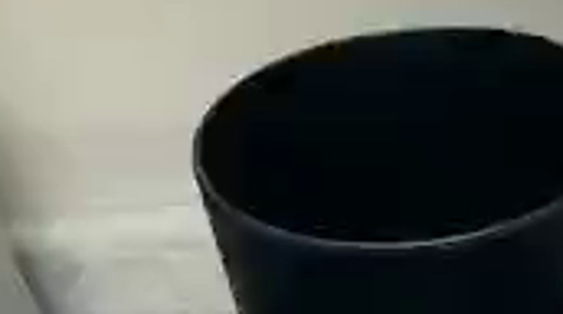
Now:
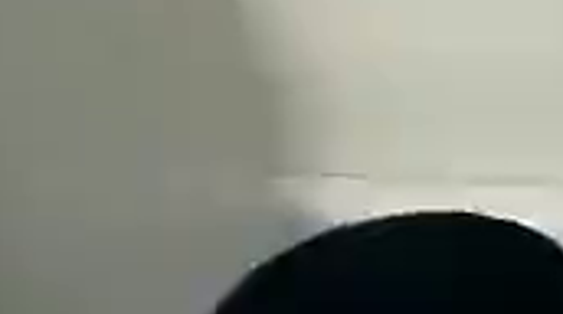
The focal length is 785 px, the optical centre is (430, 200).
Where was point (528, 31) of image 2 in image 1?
[176, 98]
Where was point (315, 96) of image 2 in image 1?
[35, 159]
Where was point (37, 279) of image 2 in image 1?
out of view
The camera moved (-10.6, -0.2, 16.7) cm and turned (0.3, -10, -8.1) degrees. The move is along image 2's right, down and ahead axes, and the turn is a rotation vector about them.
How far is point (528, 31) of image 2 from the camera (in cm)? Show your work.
Match in image 1: (176, 98)
Lens distortion: small
Without the rotation = (176, 98) rotated by (-0.3, 10, 8.1) degrees = (336, 82)
Shift in x = 336 - 528 = -192 px
Pixels from centre = 336 - 430 = -94 px
Depth = (focal length * move right - pixels from centre * move ahead) / shift = (785 * (-10.6) - (-94) * 16.7) / (-192) = (-8321 - (-1569.8)) / (-192) = -6751.2 / (-192) = 35.2 cm
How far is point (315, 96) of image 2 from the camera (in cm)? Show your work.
Match in image 1: (35, 159)
Lens distortion: small
Without the rotation = (35, 159) rotated by (-0.3, 10, 8.1) degrees = (203, 123)
Shift in x = 203 - 315 = -112 px
Pixels from centre = 203 - 430 = -227 px
Depth = (focal length * move right - pixels from centre * move ahead) / shift = (785 * (-10.6) - (-227) * 16.7) / (-112) = (-8321 - (-3790.9)) / (-112) = -4530.1 / (-112) = 40.4 cm
